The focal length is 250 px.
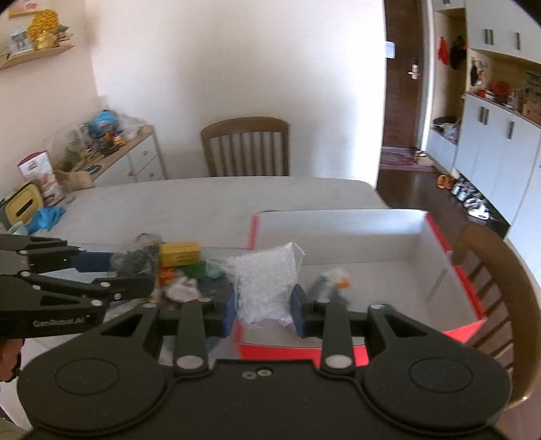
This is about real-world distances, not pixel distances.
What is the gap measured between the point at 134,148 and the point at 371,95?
47.94 inches

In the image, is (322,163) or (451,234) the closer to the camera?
(322,163)

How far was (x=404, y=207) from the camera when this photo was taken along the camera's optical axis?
1.797m

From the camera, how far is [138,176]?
114.4 cm

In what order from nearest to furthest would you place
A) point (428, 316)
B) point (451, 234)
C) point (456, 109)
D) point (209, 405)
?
point (209, 405), point (428, 316), point (451, 234), point (456, 109)

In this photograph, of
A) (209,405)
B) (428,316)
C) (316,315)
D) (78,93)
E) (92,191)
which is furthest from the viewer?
(78,93)

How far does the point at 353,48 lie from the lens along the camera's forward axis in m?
0.920

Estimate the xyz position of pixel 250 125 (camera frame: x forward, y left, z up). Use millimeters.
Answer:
(1152, 74, 517)

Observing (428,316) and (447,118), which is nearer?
(428,316)

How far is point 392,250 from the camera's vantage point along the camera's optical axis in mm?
389

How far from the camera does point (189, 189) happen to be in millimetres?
672

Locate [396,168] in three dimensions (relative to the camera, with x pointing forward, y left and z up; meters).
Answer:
(2.307, -1.362, 0.660)

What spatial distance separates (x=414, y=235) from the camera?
1.205 feet

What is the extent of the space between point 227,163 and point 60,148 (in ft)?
2.889

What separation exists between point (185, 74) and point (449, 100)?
2.754 metres

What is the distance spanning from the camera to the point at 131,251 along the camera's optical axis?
7.93 inches

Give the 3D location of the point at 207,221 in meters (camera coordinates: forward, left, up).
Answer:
(0.544, 0.127, 0.022)

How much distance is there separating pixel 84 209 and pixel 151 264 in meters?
0.684

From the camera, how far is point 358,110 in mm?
1124

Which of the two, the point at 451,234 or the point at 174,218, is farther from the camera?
the point at 451,234

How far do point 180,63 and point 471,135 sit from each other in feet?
7.576

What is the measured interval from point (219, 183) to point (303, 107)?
2.472 ft

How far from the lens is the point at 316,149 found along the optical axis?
4.219 feet
